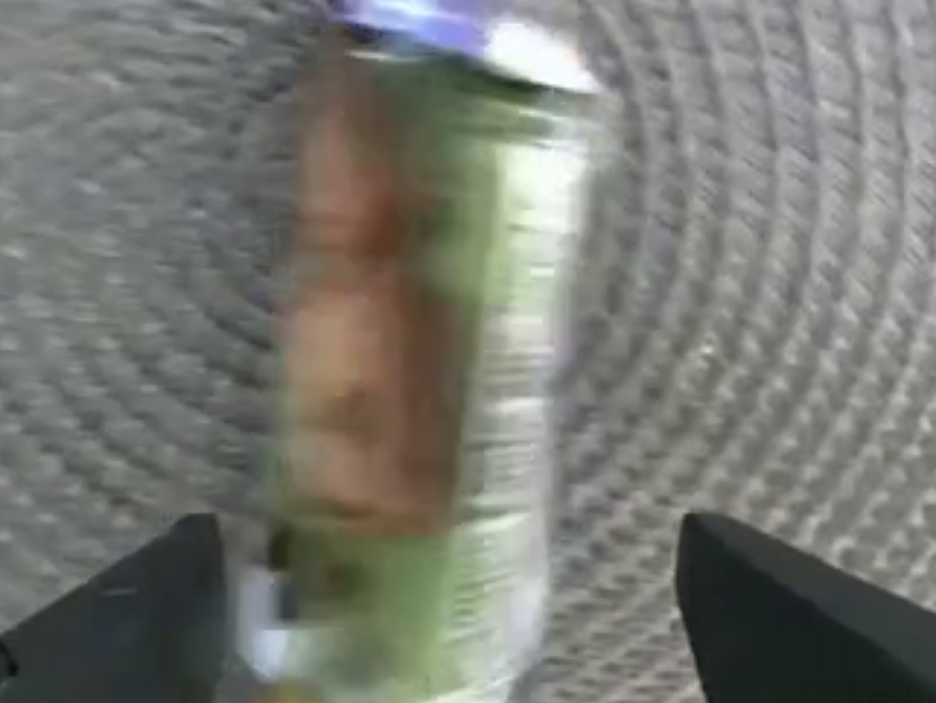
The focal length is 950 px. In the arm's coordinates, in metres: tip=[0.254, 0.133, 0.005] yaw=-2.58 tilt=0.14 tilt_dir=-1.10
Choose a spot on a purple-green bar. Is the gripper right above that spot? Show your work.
Purple-green bar: pixel (421, 409)
Going straight down, the gripper lands at: (478, 568)
Offset right in the image ~ -0.007 m
Offset up in the image ~ 0.019 m
Image right, in the arm's axes = (cos(yaw), sin(yaw)) = (cos(-2.58), sin(-2.58)) = (-0.846, -0.533)
Image up, in the arm's axes = (-sin(yaw), cos(yaw)) = (0.533, -0.846)
Move = offset right * image right + offset up * image up = -0.007 * (-0.846, -0.533) + 0.019 * (0.533, -0.846) = (0.016, -0.012) m
Goal = tip + move = (0.254, 0.133) + (0.016, -0.012) = (0.270, 0.121) m
Length of the move = sqrt(0.016**2 + (-0.012)**2) = 0.02000 m
Lined up (within 0.02 m)? 0.02000 >= 0.02, so no
